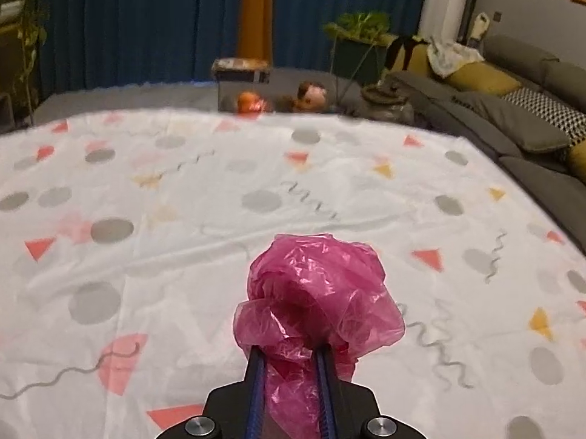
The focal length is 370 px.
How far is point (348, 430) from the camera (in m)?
0.08
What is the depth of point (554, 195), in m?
1.12
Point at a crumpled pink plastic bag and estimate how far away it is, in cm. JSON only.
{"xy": [317, 294], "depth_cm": 11.2}
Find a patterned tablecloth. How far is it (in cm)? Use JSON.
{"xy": [53, 258], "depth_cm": 21.7}
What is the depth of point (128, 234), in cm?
24.6
